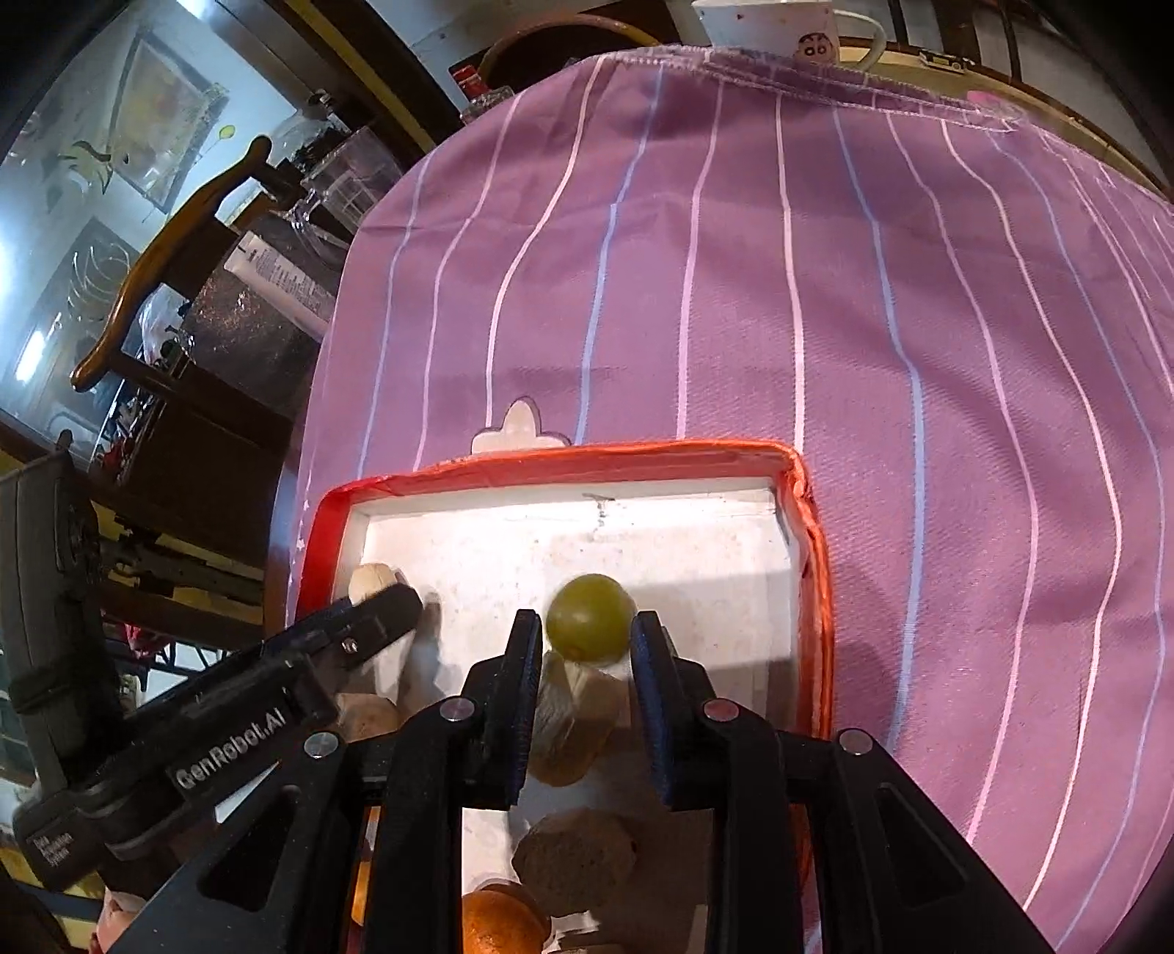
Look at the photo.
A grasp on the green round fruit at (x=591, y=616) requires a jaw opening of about 2.2 cm.
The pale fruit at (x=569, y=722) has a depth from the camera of 11.1 cm.
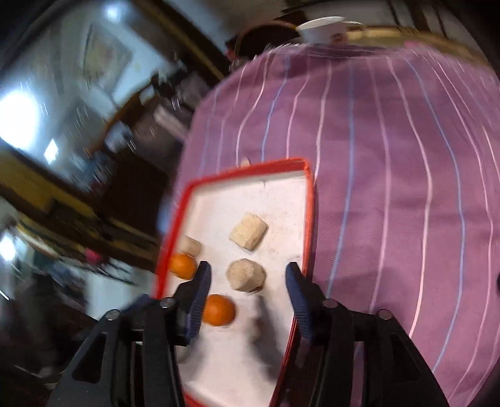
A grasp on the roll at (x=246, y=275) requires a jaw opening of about 3.9 cm.
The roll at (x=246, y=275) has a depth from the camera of 16.7 cm.
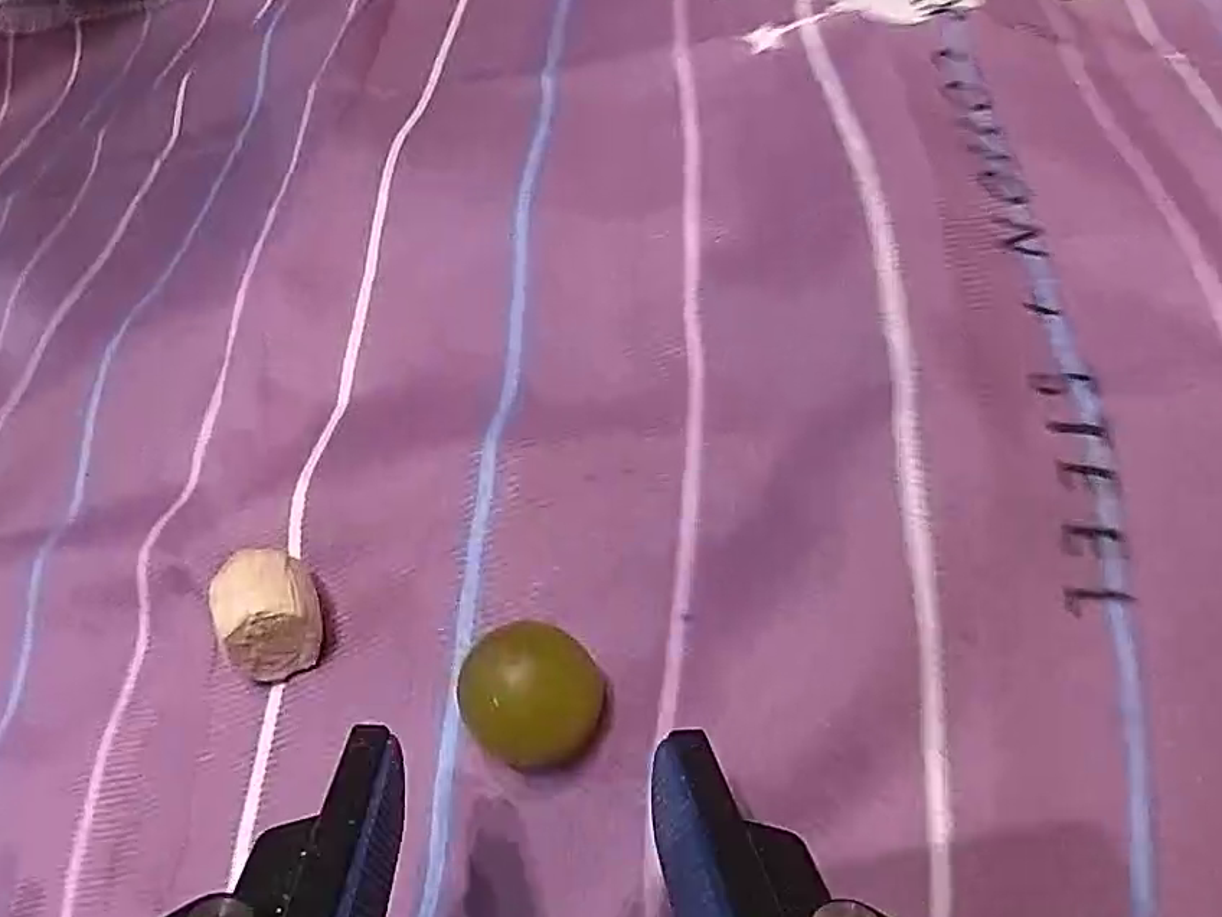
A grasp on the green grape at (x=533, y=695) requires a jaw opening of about 2.8 cm.
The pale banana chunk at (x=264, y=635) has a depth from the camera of 17.2 cm.
